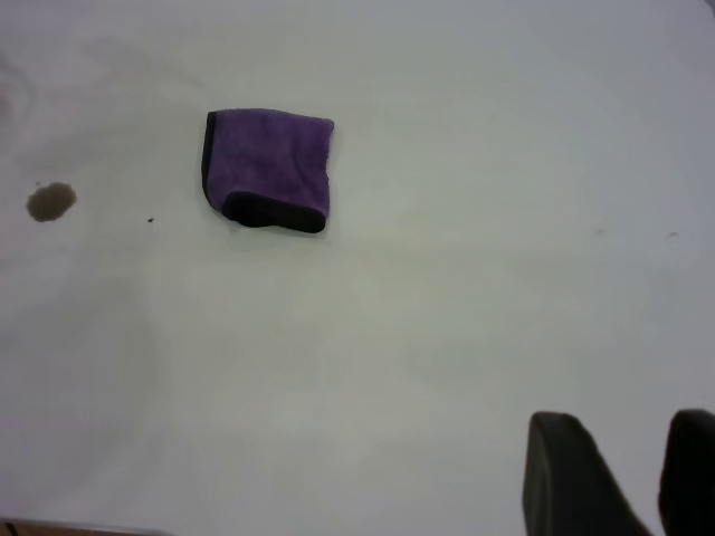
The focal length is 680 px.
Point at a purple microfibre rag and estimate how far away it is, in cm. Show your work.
Position in the image: (264, 173)
Edge pixels: (202, 162), (326, 175)
Span in pixels = √((326 - 202)² + (175 - 162)²) = 125 px
Actual span ≈ 10.7 cm
Depth = focal length × actual span / span in pixels = 680 × 10.7 / 125 = 58.2 cm
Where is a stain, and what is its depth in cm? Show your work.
Position in the image: (53, 200)
Edge pixels: (32, 218), (69, 185)
Span in pixels = √((69 - 32)² + (218 - 185)²) = 50 px
Actual span ≈ 4.0 cm
Depth = focal length × actual span / span in pixels = 680 × 4.0 / 50 = 54.4 cm
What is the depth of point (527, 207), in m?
0.572
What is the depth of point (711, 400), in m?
0.487
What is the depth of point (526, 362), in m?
0.502
